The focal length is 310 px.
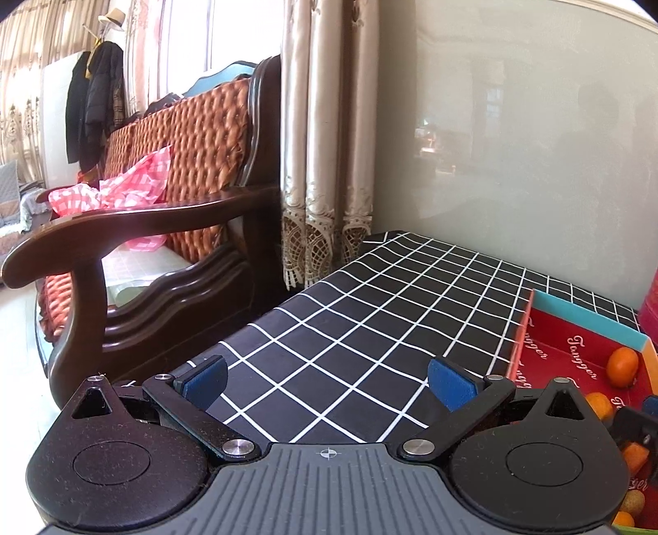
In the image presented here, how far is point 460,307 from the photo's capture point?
1.110 ft

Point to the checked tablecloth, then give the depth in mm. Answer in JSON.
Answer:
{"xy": [370, 321], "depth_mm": 312}

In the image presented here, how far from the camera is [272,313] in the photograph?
0.321m

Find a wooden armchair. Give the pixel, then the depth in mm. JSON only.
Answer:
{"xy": [165, 231], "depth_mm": 451}

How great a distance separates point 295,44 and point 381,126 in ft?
0.784

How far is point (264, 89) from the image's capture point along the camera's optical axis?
55.4 centimetres

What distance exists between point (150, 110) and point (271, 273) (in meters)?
1.041

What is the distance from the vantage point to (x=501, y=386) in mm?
83

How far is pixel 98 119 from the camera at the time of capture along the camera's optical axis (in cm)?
124.9

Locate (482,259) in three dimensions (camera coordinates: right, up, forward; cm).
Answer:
(25.9, 4.1, 47.1)

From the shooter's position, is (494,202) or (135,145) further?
(135,145)

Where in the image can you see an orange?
[622,366]

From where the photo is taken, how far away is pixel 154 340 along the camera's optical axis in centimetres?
50.5

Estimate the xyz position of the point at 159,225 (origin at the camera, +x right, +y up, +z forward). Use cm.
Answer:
(-27.3, 9.5, 43.8)

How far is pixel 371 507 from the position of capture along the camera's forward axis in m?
0.043

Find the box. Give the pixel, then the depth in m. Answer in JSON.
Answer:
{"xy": [576, 354], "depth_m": 0.243}

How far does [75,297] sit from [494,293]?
2.078ft

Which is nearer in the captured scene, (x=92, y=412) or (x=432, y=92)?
(x=92, y=412)

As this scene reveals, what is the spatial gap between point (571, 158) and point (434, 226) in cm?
29.9

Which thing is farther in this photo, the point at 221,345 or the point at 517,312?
the point at 517,312

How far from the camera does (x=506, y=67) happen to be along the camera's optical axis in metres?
0.362
